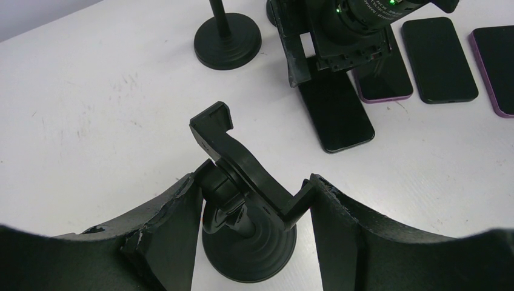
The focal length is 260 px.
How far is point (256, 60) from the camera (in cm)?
42.1
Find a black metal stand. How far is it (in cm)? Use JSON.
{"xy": [227, 37], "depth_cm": 42.4}
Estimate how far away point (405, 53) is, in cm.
39.1
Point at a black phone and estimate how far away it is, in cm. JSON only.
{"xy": [382, 80], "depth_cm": 37.1}
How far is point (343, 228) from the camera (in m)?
0.088
